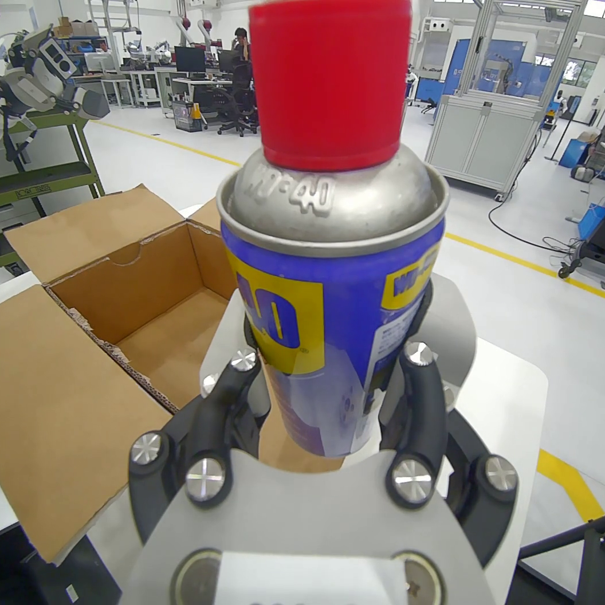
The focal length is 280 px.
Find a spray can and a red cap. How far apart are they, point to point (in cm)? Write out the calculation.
Spray can: pixel (334, 215), depth ≈ 6.2 cm
Red cap: pixel (329, 63), depth ≈ 4.9 cm
Offset across the image ≈ 2.5 cm
Depth offset = 6.2 - 4.9 = 1.3 cm
Straight-line distance = √(offset across the image² + depth offset²) = √(2.5² + 1.3²) = 2.8 cm
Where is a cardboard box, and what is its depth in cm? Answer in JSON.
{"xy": [85, 362], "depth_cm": 25.8}
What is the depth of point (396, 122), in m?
0.061
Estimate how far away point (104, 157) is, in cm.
272.5
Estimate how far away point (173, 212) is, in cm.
47.6
